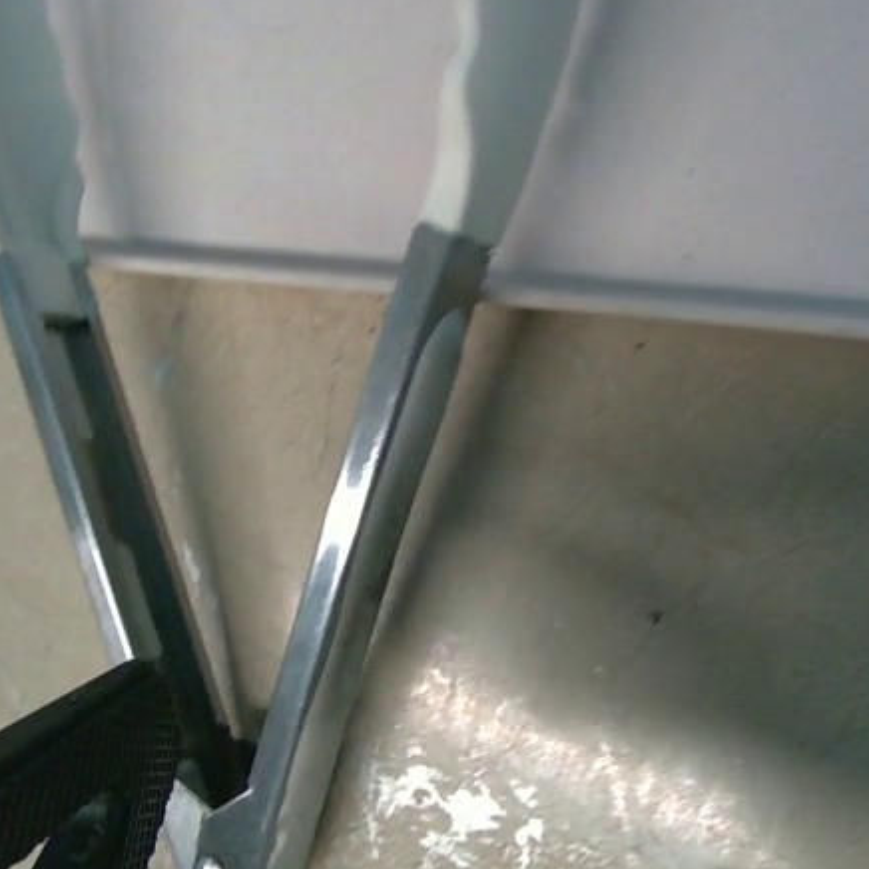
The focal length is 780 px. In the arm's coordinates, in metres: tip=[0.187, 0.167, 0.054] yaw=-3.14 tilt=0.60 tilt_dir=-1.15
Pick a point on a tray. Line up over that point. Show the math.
Tray: at (796, 120)
Going straight down, the gripper lands at: (626, 625)
Offset right in the image ≈ 0.032 m
Offset up in the image ≈ 0.090 m
Image right, in the arm's axes = (cos(yaw), sin(yaw)) = (cos(-3.14), sin(-3.14)) = (-1.000, -0.002)
Image up, in the arm's axes = (-sin(yaw), cos(yaw)) = (0.002, -1.000)
Move = offset right × image right + offset up × image up = 0.032 × (-1.000, -0.002) + 0.090 × (0.002, -1.000) = (-0.032, -0.090) m
New position = tip + move = (0.187, 0.167) + (-0.032, -0.090) = (0.155, 0.077) m
Length of the move = √((-0.032)² + (-0.090)²) = 0.096 m
Already lined up (within 0.02 m)? 0.096 ≥ 0.02, so no
